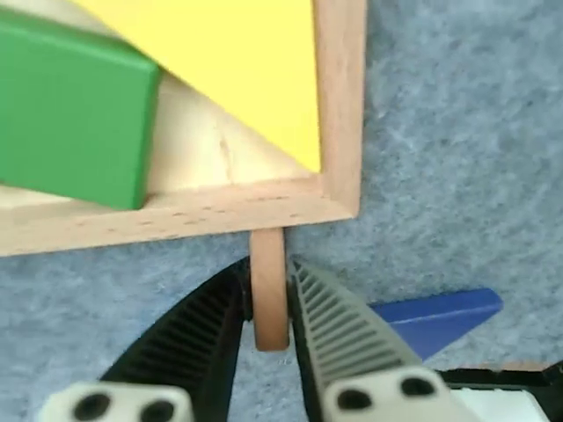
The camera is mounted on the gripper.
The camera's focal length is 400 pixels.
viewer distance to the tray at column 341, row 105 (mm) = 85
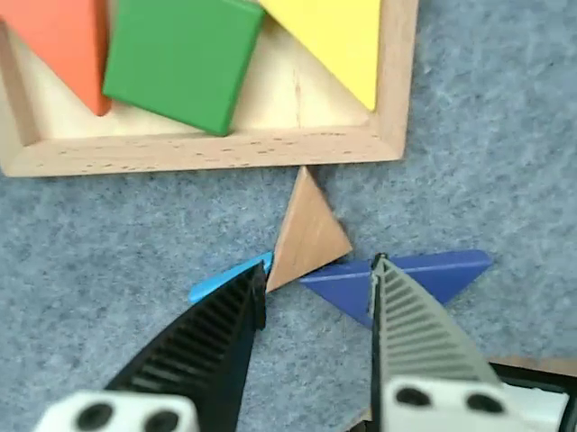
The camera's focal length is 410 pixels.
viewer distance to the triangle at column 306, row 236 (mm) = 134
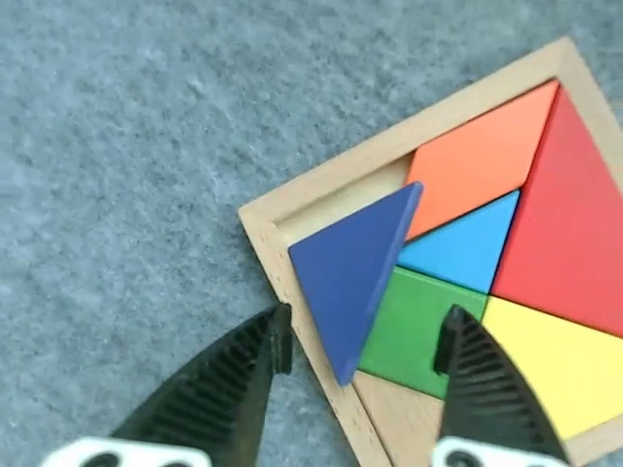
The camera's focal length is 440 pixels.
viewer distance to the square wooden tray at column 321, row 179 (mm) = 143
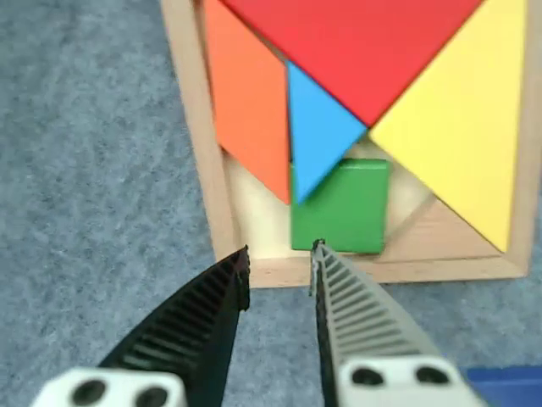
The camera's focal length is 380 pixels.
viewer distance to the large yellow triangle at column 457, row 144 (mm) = 128
